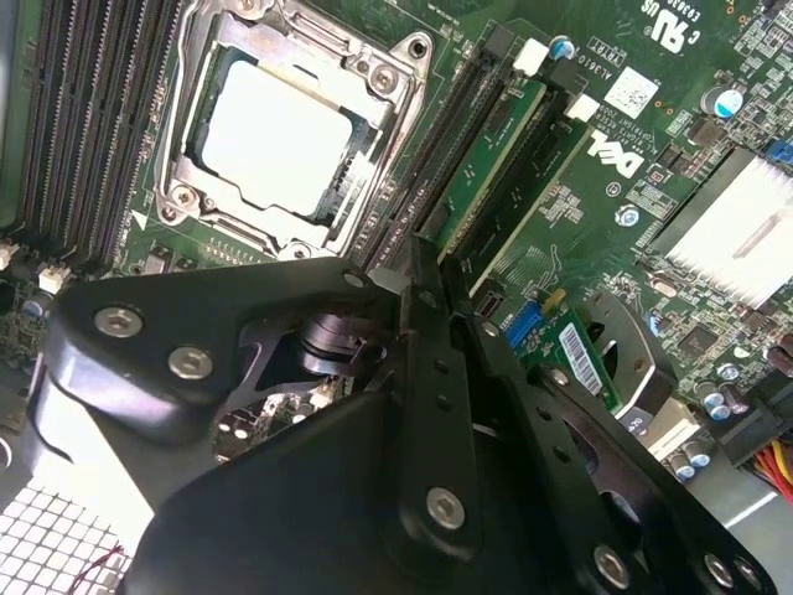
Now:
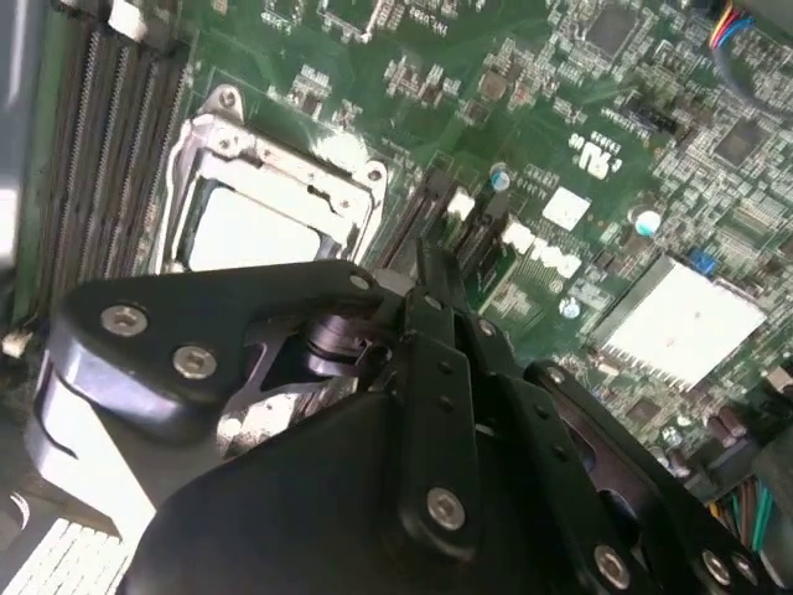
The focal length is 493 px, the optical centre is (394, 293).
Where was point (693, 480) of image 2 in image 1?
[750, 417]
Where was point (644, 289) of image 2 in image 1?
[711, 193]
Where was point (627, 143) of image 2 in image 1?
[708, 9]
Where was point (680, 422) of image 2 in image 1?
[738, 353]
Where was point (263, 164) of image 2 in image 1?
[291, 30]
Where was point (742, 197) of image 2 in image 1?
out of view
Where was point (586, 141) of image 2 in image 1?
[661, 8]
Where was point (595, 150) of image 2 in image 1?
[671, 19]
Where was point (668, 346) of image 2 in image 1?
[737, 257]
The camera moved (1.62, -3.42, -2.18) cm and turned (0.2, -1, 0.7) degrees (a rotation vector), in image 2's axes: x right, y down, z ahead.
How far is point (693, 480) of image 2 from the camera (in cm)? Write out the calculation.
Same point in image 1: (750, 417)
Lens distortion: small
Without the rotation = (750, 417) rotated by (-0.2, 1, -0.7) degrees = (765, 416)
Shift in x = 765 - 693 = 72 px
Pixels from centre = 765 - 394 = 371 px
Depth = (focal length * move right - pixels from centre * move ahead) / shift = (493 * 1.62 - 371 * (-2.18)) / 72 = (798.66 - (-808.78)) / 72 = 1607.44 / 72 = 22.3 cm
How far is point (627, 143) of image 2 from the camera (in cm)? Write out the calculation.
Same point in image 1: (708, 9)
Lens distortion: small
Without the rotation = (708, 9) rotated by (-0.2, 1, -0.7) degrees = (716, 4)
Shift in y = 4 - 143 = -139 px
Pixels from centre = 4 - 293 = -289 px
Depth = (focal length * move down - pixels from centre * move ahead) / shift = (493 * (-3.42) - (-289) * (-2.18)) / (-139) = (-1686.06 - 630.02) / (-139) = -2316.08 / (-139) = 16.7 cm
